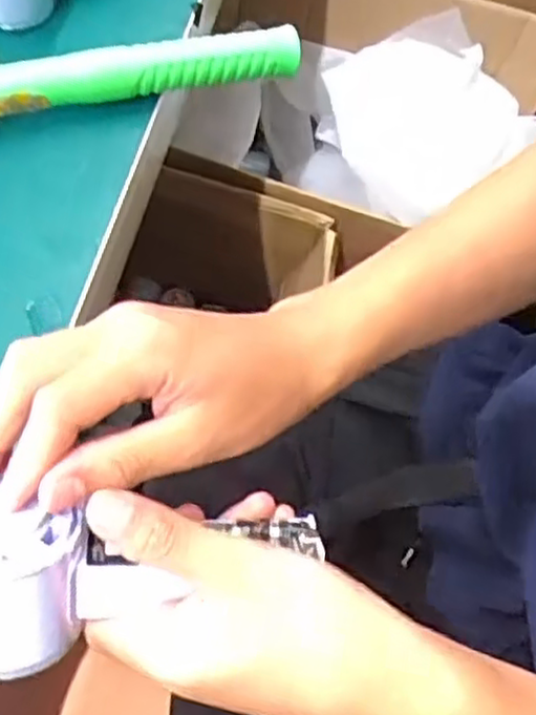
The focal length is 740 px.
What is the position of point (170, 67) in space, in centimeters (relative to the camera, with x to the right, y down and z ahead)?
(-5.6, -16.8, 41.6)

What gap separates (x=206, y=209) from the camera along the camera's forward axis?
2.837ft

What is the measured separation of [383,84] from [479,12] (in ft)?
0.504

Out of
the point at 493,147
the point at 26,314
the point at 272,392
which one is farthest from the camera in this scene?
the point at 493,147

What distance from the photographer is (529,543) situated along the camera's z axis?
0.427 metres

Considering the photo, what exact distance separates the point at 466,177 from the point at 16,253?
72.2 centimetres

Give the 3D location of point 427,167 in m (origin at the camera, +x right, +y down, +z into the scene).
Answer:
(0.209, -0.250, 0.964)

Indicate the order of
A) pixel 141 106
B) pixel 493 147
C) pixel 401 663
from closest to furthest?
pixel 401 663, pixel 141 106, pixel 493 147

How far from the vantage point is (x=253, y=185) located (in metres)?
0.794

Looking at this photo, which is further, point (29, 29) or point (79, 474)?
point (29, 29)

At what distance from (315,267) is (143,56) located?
0.420 metres

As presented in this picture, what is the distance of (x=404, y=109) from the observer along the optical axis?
945mm

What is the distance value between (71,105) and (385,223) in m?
0.458

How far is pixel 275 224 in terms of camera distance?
2.657 ft

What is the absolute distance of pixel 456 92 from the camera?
95.1 centimetres

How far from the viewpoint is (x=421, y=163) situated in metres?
0.966

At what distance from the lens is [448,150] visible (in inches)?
37.59

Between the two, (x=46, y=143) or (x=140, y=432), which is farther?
(x=46, y=143)

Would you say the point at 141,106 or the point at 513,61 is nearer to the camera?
the point at 141,106

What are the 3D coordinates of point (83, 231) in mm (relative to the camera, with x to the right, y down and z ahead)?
(-103, -70, 404)

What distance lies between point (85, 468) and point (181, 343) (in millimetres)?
58

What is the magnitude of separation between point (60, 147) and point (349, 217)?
1.419 ft

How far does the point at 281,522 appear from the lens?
0.316m
